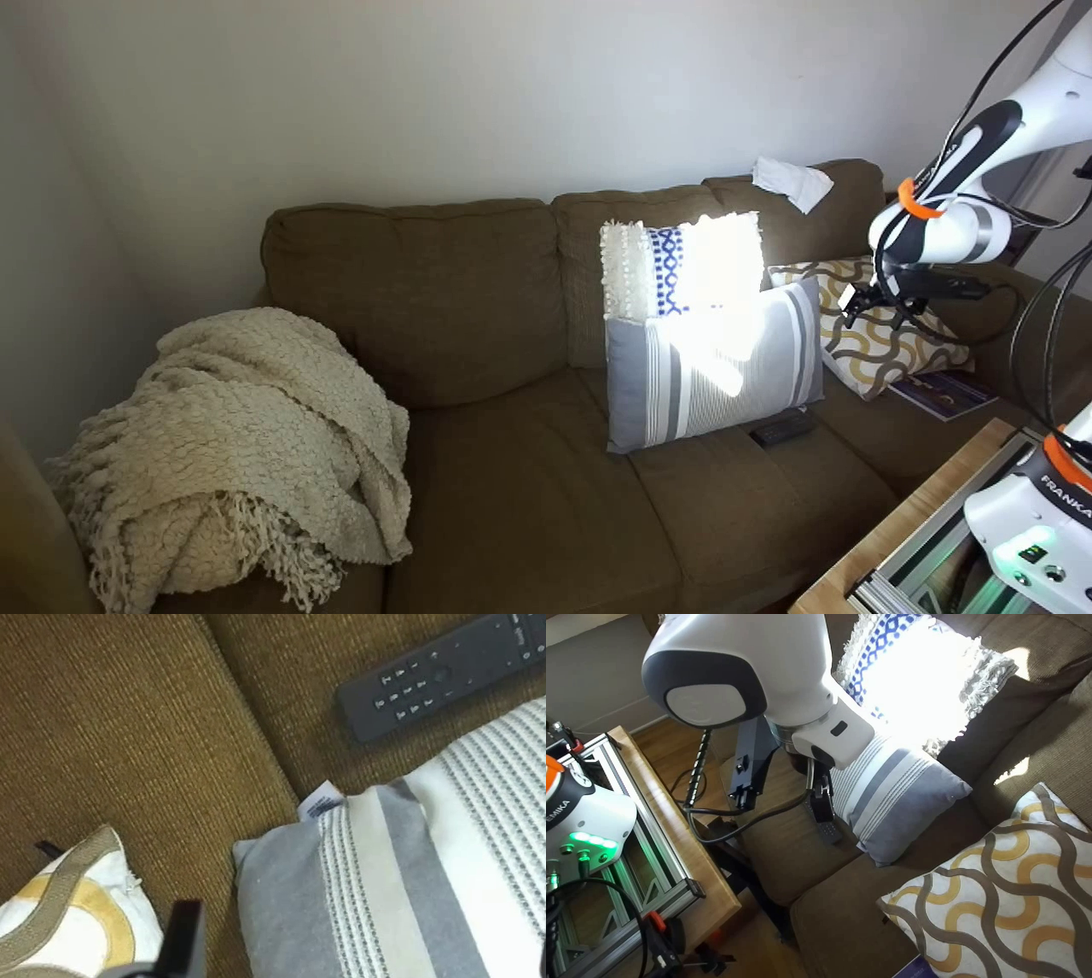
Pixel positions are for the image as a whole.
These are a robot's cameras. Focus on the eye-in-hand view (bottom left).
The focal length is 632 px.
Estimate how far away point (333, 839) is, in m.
0.43
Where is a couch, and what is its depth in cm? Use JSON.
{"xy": [67, 709], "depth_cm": 43.9}
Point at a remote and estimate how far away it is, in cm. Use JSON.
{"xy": [476, 658], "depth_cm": 40.2}
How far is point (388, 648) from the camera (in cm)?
41.9
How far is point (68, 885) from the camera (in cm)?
43.2
